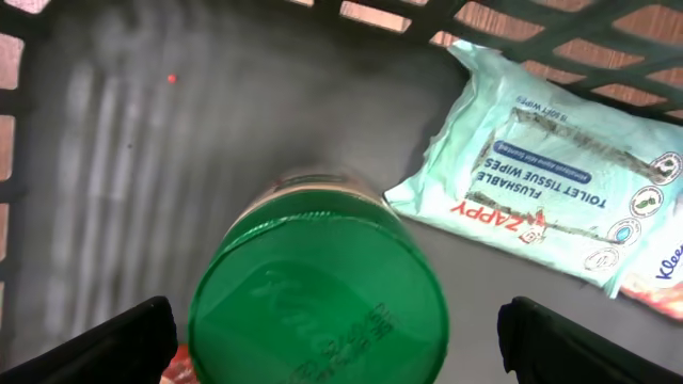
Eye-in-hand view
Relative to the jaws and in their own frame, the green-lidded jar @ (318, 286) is 0.4 centimeters to the left, 2.4 centimeters up and 1.6 centimeters back.
